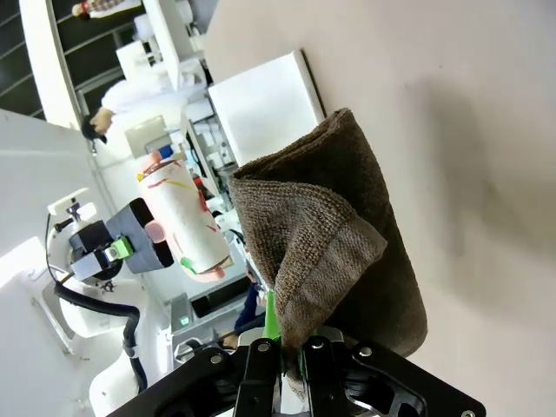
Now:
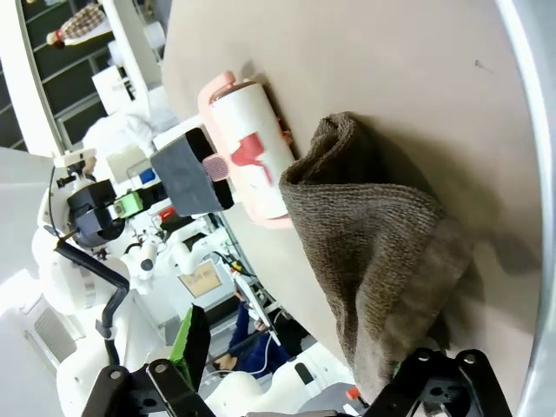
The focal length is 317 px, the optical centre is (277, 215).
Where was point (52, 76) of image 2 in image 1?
[75, 47]
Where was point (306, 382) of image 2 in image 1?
hidden
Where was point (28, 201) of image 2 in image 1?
[44, 169]
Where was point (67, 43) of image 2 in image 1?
[92, 15]
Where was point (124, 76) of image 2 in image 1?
[149, 51]
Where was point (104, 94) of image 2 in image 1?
[127, 68]
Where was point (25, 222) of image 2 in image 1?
[40, 190]
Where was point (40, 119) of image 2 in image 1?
[61, 91]
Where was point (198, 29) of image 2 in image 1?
out of view
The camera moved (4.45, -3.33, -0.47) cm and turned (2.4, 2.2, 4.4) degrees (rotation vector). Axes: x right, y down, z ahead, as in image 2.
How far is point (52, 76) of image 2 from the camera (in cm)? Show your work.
Same point in image 1: (75, 47)
Lens distortion: too large to triangulate
Depth by eye ≈ 420.4 cm
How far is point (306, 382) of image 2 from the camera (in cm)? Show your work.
Same point in image 1: hidden, so can't triangulate
Depth by eye ≈ 65.4 cm
